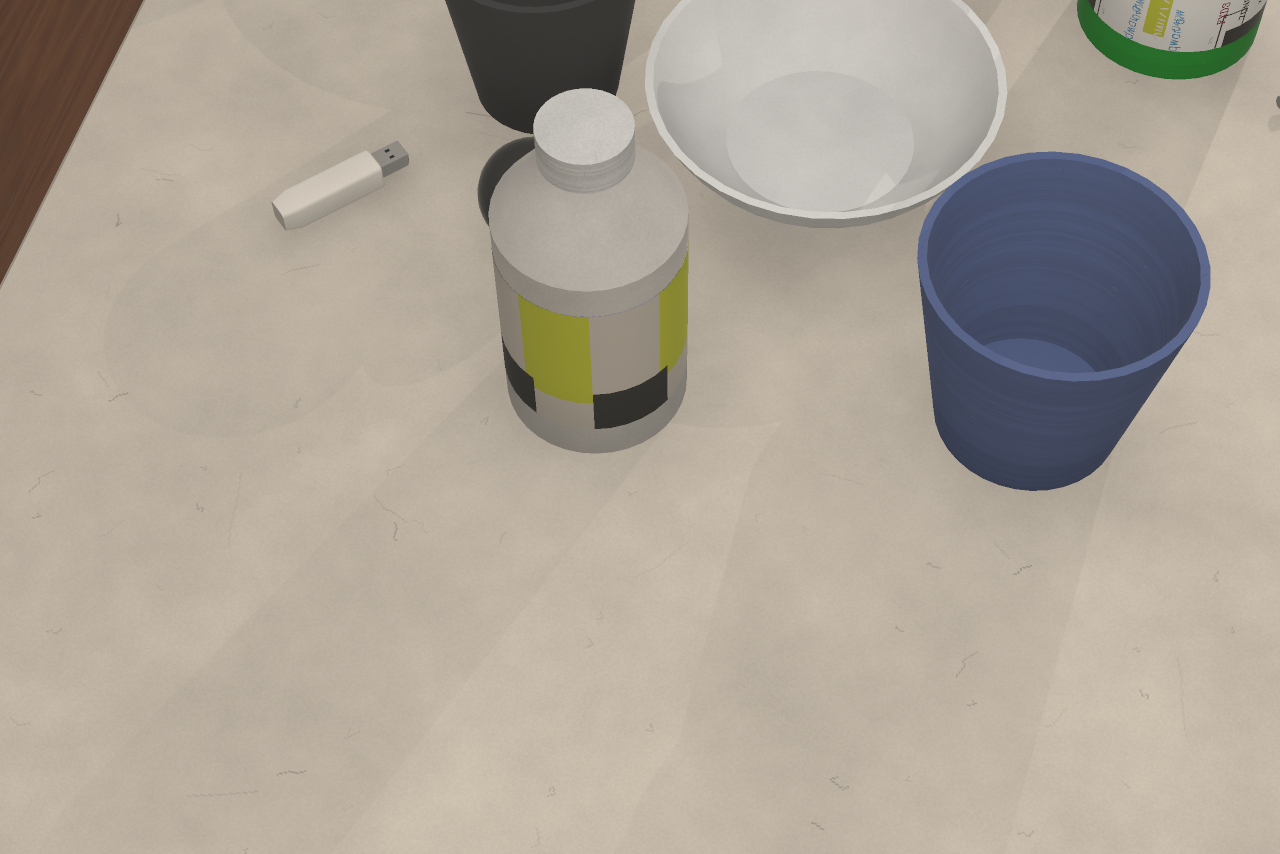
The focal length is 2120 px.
### Tell me how far into the scene the spot at pixel column 484, row 246 sits, measured from the camera. I need it in millimeters.
765 millimetres

### So how far away from us is the plug at column 337, row 186 in this picture? I need it in millimeters.
767 millimetres

### What's the distance to the bottle at column 591, row 278 from the camera position? I need it in millimeters.
639 millimetres

### How far is the cup at column 1052, row 304 from me, looking through this camera? I need it in millimeters.
721 millimetres

